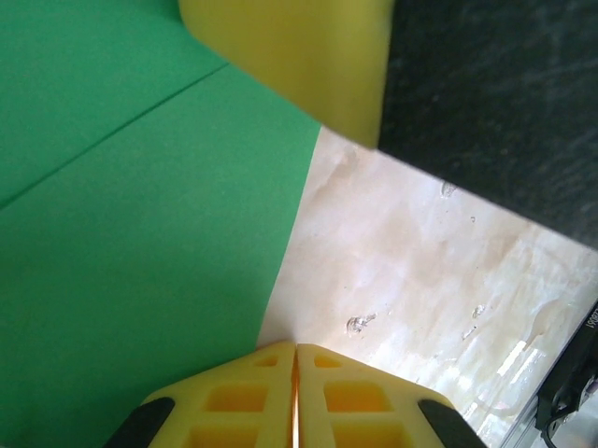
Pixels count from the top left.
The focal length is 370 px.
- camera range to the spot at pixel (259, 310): 83 mm
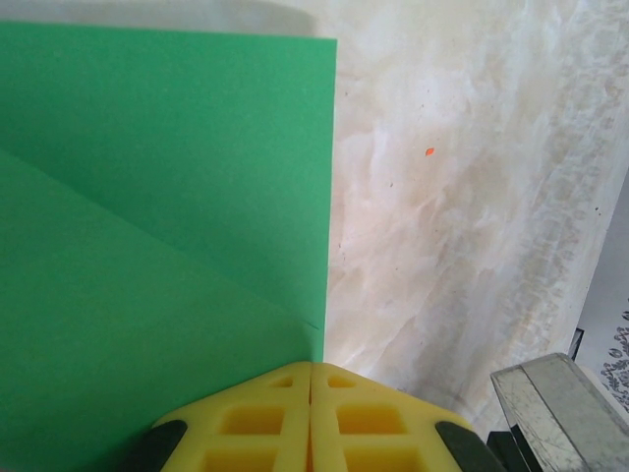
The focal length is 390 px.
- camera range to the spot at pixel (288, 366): 86 mm
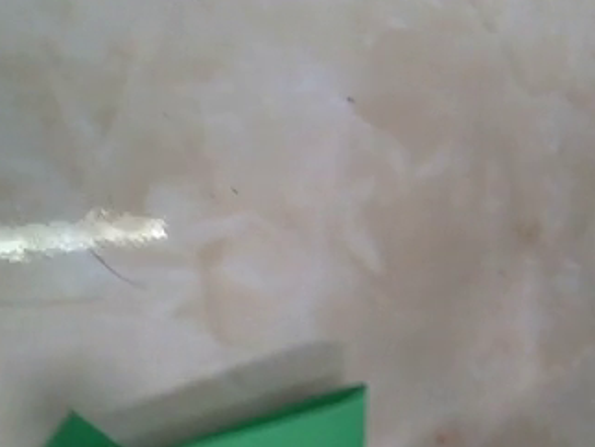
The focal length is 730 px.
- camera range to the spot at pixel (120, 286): 139 mm
